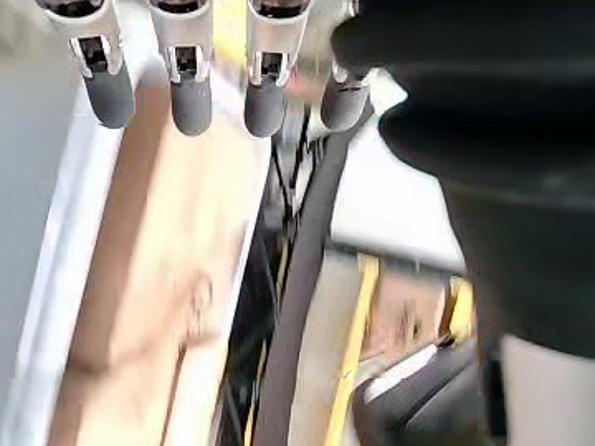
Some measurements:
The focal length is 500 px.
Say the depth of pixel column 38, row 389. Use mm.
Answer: 323 millimetres
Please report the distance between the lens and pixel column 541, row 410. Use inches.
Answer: 3.8 inches
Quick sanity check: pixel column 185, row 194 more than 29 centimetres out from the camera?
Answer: yes
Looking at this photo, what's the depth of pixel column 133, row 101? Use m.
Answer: 0.151 metres
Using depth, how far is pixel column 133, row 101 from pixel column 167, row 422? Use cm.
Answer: 47.2 centimetres
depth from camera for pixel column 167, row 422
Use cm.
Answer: 53.7 centimetres
